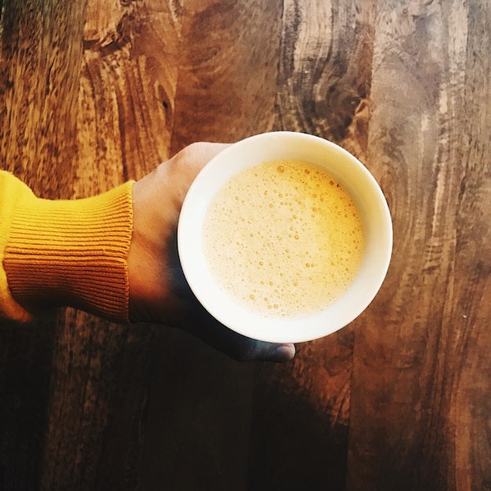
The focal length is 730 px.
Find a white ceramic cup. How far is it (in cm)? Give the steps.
Position in the image: (346, 179)
Endpoints: (179, 254), (390, 216)
Apparent size = √((390 - 179)² + (254 - 216)²) = 214 px
Physical size ≈ 9.5 cm
Depth = focal length · physical size / apparent size = 730 · 9.5 / 214 = 32.4 cm
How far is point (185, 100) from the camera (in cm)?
47.0
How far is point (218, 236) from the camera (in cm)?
33.8
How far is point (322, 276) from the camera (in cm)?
33.2
